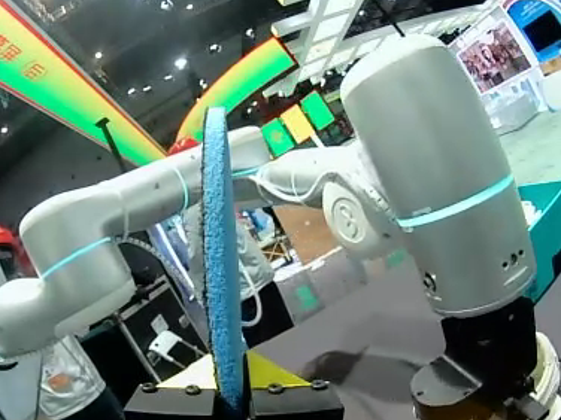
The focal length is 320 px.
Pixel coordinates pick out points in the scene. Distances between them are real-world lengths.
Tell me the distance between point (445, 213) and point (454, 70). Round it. ~9 centimetres
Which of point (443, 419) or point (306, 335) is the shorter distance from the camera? Point (443, 419)
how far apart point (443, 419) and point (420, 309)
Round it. ~58 centimetres
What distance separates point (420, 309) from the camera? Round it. ~70 centimetres
